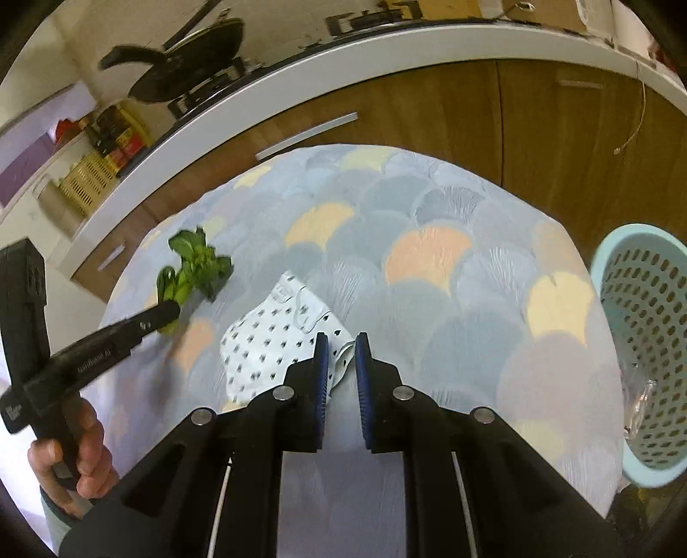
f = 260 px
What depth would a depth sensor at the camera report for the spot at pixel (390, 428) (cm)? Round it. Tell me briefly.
I'd estimate 7 cm.
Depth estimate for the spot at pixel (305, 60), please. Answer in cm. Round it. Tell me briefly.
Close to 22 cm.
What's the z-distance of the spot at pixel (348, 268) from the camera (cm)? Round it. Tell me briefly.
It's roughly 17 cm from the lens.
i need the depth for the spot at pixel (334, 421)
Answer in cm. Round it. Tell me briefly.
12 cm from the camera.
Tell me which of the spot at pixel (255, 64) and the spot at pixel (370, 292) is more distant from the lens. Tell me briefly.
That's the spot at pixel (255, 64).
